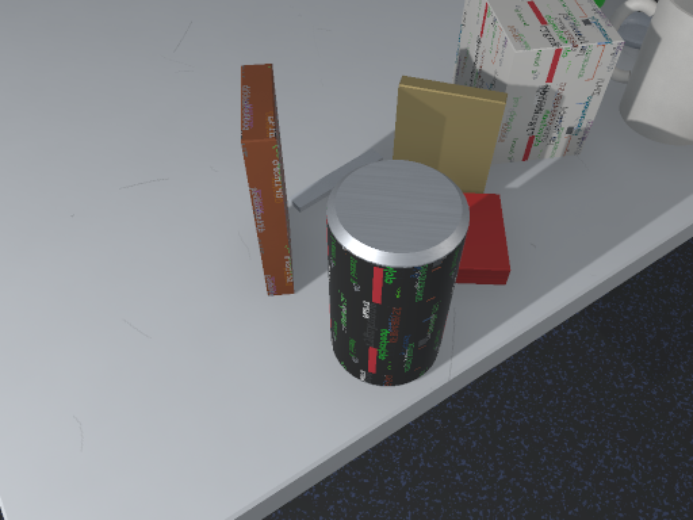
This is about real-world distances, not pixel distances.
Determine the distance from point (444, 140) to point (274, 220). 13.9 centimetres
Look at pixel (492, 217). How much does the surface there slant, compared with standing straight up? 90°
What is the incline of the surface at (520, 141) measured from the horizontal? 90°
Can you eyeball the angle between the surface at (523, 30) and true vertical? 90°
